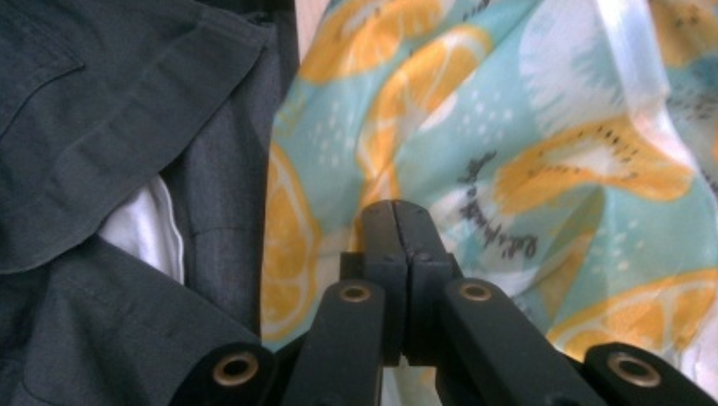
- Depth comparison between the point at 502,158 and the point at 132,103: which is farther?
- The point at 132,103
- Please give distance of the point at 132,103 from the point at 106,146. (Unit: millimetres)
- Around 25 mm
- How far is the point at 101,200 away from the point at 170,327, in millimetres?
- Around 67 mm
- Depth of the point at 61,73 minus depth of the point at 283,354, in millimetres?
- Around 124 mm
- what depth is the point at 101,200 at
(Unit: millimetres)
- Around 171 mm
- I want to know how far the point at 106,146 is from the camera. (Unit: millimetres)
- Around 178 mm
